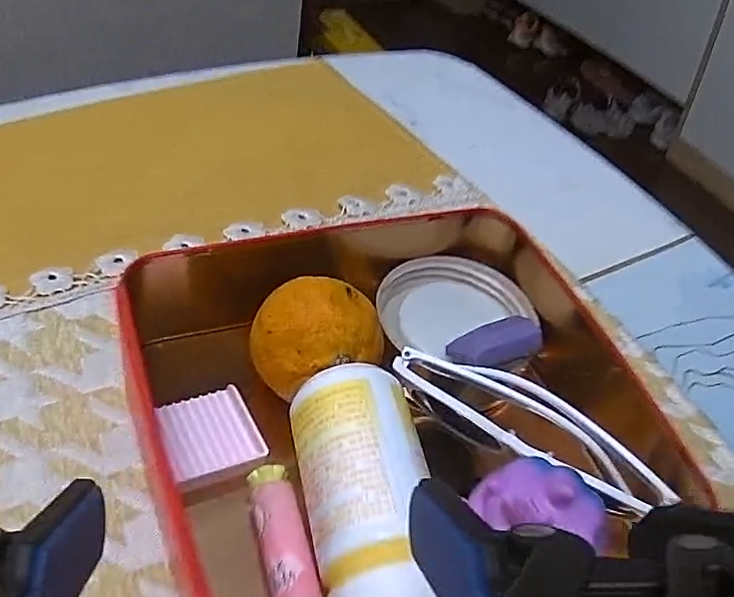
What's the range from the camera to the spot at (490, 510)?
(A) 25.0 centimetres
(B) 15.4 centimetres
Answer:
(A) 25.0 centimetres
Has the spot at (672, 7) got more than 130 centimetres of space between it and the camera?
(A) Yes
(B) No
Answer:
(A) Yes
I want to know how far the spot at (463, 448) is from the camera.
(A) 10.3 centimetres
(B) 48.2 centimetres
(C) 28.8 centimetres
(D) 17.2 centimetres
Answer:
(C) 28.8 centimetres
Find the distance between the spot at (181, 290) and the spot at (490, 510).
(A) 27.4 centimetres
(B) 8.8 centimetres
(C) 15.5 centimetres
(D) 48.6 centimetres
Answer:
(C) 15.5 centimetres
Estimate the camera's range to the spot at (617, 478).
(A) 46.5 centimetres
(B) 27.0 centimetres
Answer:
(B) 27.0 centimetres
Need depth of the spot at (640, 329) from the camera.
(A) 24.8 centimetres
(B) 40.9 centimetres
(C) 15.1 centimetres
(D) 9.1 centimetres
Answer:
(B) 40.9 centimetres
